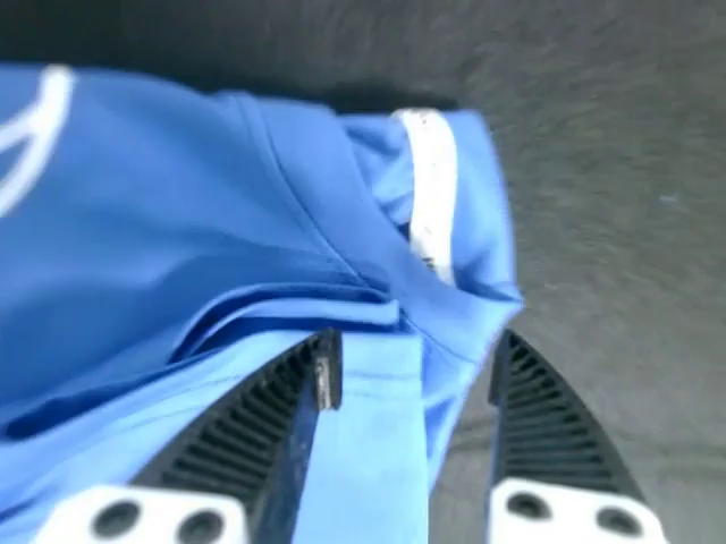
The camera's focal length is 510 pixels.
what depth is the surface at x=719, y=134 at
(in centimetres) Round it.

Approx. 16 cm

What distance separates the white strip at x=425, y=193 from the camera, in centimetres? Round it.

Approx. 15 cm

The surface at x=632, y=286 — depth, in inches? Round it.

Approx. 7 in

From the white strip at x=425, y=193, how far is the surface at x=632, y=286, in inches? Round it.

Approx. 3 in

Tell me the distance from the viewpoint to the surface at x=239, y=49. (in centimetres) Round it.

Approx. 15 cm

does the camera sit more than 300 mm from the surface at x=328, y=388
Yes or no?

No

